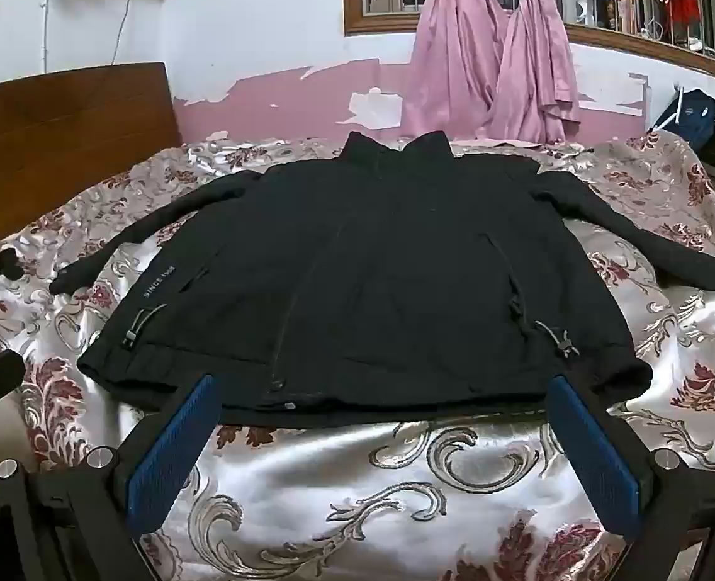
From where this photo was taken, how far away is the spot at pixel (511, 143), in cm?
122.9
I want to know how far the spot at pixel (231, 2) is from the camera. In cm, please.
126.4
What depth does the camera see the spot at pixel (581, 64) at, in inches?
43.5
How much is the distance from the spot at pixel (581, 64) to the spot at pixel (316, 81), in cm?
106.9
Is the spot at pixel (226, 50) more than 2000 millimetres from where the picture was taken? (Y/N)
N
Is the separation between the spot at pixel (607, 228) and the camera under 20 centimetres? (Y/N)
N
